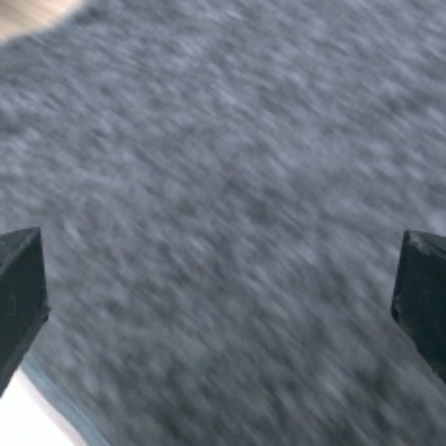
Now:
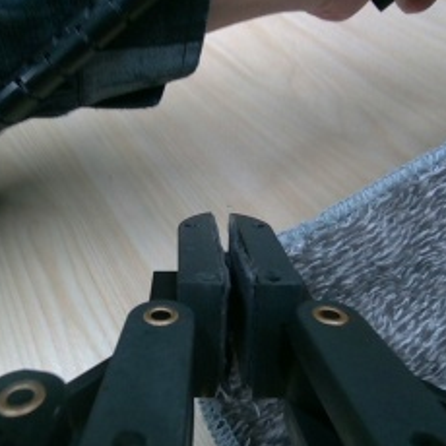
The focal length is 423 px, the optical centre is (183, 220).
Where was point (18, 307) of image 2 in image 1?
out of view
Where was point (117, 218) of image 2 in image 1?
out of view
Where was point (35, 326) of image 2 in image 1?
out of view
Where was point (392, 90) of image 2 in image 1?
out of view
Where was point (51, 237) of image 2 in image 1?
out of view
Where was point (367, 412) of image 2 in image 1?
on the gripper
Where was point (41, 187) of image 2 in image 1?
out of view
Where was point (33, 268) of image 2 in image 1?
out of view
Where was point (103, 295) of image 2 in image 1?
out of view
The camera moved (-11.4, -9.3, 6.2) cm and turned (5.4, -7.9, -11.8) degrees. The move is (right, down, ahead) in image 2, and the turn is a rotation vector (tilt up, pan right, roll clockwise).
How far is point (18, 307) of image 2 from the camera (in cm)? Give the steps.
In image 1: out of view, so can't triangulate
Depth by eye ≈ 17.6 cm
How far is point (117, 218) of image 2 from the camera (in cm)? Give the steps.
In image 1: out of view, so can't triangulate
Depth by eye ≈ 20.1 cm
